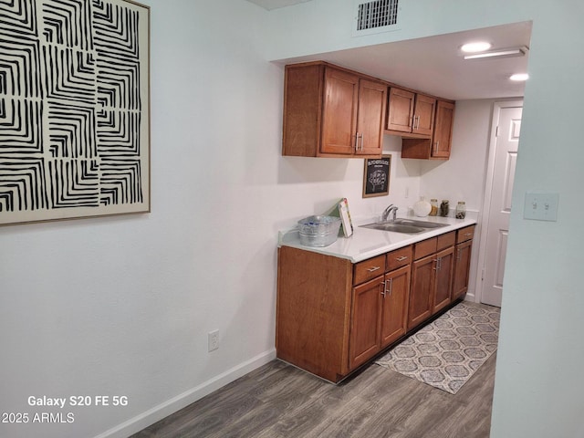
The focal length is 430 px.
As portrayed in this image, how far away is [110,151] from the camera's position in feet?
6.56

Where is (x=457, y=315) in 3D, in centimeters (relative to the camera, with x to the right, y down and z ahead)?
(160, 93, 416)

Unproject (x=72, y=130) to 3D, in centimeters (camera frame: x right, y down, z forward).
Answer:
(-94, -38, 185)

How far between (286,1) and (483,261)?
328 cm

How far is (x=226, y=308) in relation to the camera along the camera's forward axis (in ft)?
9.02

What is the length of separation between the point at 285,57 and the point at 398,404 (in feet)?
7.40

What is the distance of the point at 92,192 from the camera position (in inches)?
76.5

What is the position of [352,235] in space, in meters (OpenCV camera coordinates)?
(0.47, 0.13, 3.37)

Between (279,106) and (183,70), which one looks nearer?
(183,70)

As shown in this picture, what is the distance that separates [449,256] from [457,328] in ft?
2.11

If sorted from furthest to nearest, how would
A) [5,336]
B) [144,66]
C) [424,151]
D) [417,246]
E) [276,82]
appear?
[424,151] → [417,246] → [276,82] → [144,66] → [5,336]

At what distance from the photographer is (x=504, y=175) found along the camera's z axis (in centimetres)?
430

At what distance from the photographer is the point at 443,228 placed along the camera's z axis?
12.7ft

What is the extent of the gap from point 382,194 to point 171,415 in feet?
8.91

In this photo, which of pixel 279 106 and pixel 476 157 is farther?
pixel 476 157

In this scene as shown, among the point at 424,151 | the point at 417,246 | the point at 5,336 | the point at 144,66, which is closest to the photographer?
the point at 5,336

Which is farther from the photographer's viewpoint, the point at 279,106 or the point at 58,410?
the point at 279,106

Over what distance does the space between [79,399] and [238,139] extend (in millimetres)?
1625

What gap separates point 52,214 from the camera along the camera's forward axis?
1821 mm

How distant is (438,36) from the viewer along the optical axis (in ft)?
6.78

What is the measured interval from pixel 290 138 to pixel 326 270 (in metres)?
0.92

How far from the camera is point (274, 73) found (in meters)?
2.84

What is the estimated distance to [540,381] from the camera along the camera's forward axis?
188cm
